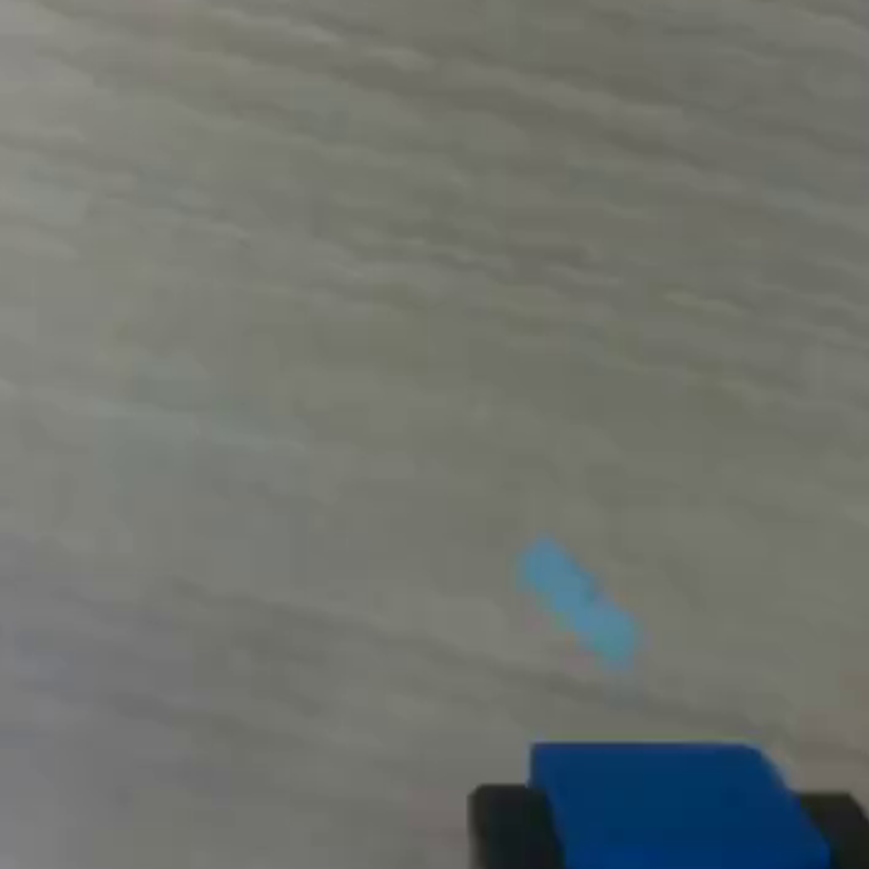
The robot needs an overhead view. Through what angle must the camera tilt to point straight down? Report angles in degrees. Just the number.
18

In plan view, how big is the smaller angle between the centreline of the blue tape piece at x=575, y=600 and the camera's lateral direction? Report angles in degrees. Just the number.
47

